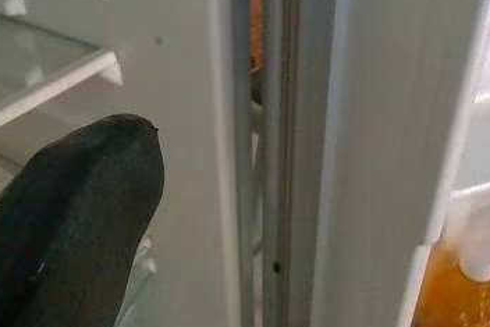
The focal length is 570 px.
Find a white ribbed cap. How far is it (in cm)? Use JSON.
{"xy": [479, 256], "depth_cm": 44.3}
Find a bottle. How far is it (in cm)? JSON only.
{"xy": [461, 304], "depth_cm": 45.3}
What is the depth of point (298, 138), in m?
0.339
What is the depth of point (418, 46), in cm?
25.6
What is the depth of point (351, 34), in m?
0.289
